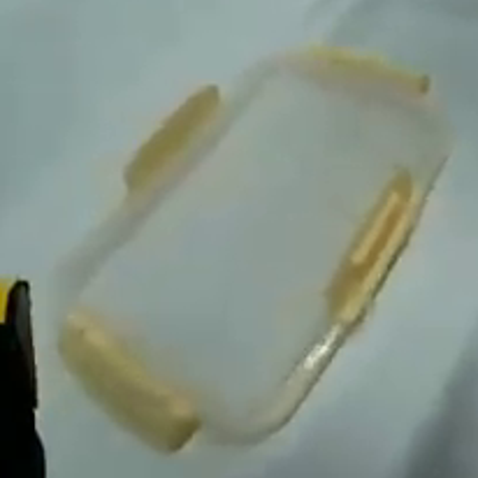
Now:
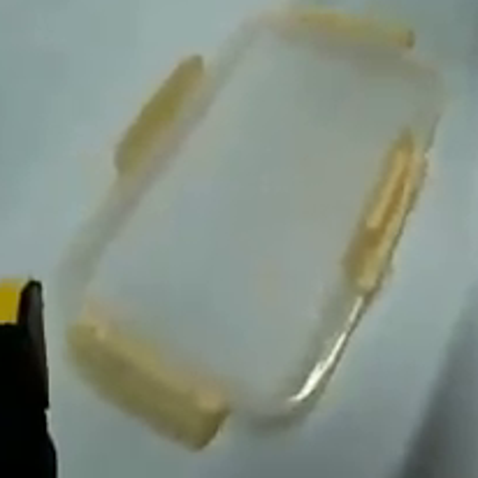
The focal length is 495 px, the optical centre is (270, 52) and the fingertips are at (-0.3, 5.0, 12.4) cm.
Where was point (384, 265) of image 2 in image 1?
[367, 298]
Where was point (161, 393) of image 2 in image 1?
[137, 397]
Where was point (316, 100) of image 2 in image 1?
[328, 138]
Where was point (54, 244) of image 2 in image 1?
[58, 247]
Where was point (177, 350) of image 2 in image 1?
[160, 360]
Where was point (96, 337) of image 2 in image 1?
[84, 340]
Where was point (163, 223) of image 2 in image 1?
[163, 240]
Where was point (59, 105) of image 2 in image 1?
[80, 120]
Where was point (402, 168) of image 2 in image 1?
[394, 208]
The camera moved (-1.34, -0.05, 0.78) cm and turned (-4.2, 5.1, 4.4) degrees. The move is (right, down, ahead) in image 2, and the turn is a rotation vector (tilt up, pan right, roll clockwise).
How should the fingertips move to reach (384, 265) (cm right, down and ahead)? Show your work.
Match in image 1: (367, 298)
Lens distortion: noticeable, but triangulation still works here
With the camera's turn undone = (367, 298) rotated by (4.2, -5.1, -4.4) degrees = (336, 245)
Parallax in x = 336 - 384 = -48 px
Pixels from centre = 336 - 270 = 66 px
Depth = (focal length × move right - pixels from centre × move ahead) / parallax = (495 × (-1.34) - 66 × 0.78) / (-48) = (-663.3 - 51.48) / (-48) = -714.78 / (-48) = 14.9 cm
Right of the camera ≈ 3.7 cm
Down from the camera ≈ 7.0 cm
From the fingertips = (right, down, depth) - fingertips = (3.7, 7.0, 14.9) - (-0.3, 5.0, 12.4) = (4.0, 2.0, 2.5) cm
Would closing now pinch that exact spot? no
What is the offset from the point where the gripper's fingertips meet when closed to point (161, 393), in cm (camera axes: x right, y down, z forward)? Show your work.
Match in image 1: (137, 397)
Lens distortion: noticeable, but triangulation still works here
With the camera's turn undone = (137, 397) rotated by (4.2, -5.1, -4.4) degrees = (121, 364)
Parallax in x = 121 - 161 = -40 px
Pixels from centre = 121 - 270 = -149 px
Depth = (focal length × move right - pixels from centre × move ahead) / parallax = (495 × (-1.34) - (-149) × 0.78) / (-40) = (-663.3 - (-116.22)) / (-40) = -547.08 / (-40) = 13.7 cm
Right of the camera ≈ -3.8 cm
Down from the camera ≈ 11.7 cm
From the fingertips = (right, down, depth) - fingertips = (-3.8, 11.7, 13.7) - (-0.3, 5.0, 12.4) = (-3.5, 6.7, 1.3) cm
Would closing now pinch that exact spot? no
